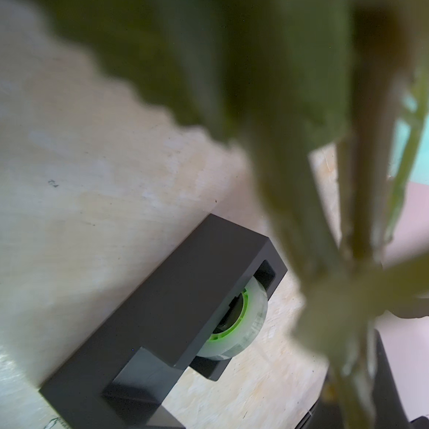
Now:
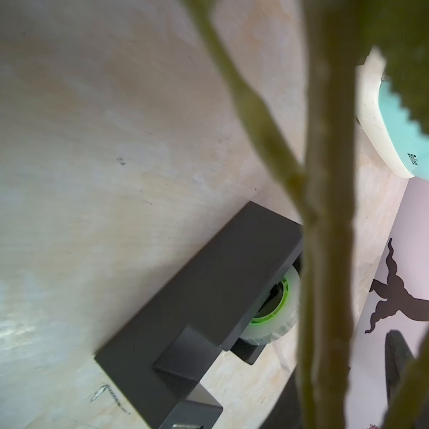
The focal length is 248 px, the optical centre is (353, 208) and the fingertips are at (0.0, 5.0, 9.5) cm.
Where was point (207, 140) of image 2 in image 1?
[154, 155]
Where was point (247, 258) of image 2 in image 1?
[207, 272]
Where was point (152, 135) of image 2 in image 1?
[88, 154]
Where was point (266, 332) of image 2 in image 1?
[228, 345]
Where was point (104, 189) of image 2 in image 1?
[35, 214]
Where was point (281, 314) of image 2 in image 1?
[242, 325]
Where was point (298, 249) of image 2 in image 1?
[260, 257]
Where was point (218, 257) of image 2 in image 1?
[176, 273]
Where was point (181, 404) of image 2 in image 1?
out of view
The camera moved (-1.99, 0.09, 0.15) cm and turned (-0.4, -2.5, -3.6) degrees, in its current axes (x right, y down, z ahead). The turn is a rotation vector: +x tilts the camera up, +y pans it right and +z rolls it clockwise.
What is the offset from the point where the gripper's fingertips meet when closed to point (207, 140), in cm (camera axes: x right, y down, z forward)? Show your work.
Match in image 1: (154, 155)
Lens distortion: small
With the camera's turn undone = (154, 155) rotated by (0.4, 2.5, 3.6) degrees = (174, 143)
Disparity in x = 174 - 207 = -33 px
Pixels from centre = 174 - 353 = -179 px
Depth = (focal length * move right - pixels from centre * move ahead) / disparity = (248 * (-1.99) - (-179) * 0.15) / (-33) = (-493.52 - (-26.85)) / (-33) = -466.67 / (-33) = 14.1 cm
Right of the camera ~ -8.3 cm
Down from the camera ~ -3.6 cm
From the fingertips = (right, down, depth) - fingertips = (-8.3, -3.6, 14.1) - (0.0, 5.0, 9.5) = (-8.3, -8.6, 4.6) cm
If I closed now, would that point be between the fingertips? no
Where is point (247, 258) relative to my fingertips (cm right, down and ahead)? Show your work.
Match in image 1: (207, 272)
Lens distortion: small
With the camera's turn undone = (207, 272) rotated by (0.4, 2.5, 3.6) degrees = (218, 260)
Disparity in x = 218 - 247 = -29 px
Pixels from centre = 218 - 353 = -135 px
Depth = (focal length * move right - pixels from centre * move ahead) / disparity = (248 * (-1.99) - (-135) * 0.15) / (-29) = (-493.52 - (-20.25)) / (-29) = -473.27 / (-29) = 16.3 cm
Right of the camera ~ -7.0 cm
Down from the camera ~ 3.1 cm
From the fingertips = (right, down, depth) - fingertips = (-7.0, 3.1, 16.3) - (0.0, 5.0, 9.5) = (-7.0, -1.9, 6.8) cm
If I closed now, would that point be between the fingertips? no
